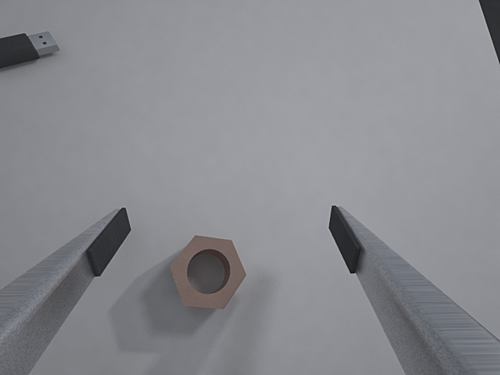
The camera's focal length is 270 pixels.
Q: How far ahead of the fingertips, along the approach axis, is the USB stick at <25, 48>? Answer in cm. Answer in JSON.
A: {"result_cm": 6.0}
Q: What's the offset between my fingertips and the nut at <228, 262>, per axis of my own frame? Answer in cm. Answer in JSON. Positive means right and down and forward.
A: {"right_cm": -0.1, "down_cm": 1.8, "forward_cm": -1.2}
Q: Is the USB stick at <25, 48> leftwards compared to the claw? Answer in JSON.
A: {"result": true}
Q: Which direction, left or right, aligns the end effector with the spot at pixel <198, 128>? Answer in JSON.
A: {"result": "left"}
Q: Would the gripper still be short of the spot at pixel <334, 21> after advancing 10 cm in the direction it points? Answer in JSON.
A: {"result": true}
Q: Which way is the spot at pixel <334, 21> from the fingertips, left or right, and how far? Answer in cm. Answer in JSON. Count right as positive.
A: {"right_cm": 9.2}
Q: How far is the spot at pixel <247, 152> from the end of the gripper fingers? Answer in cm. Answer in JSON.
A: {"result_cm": 5.7}
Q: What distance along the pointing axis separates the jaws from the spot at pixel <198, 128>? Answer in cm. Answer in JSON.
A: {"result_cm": 5.9}
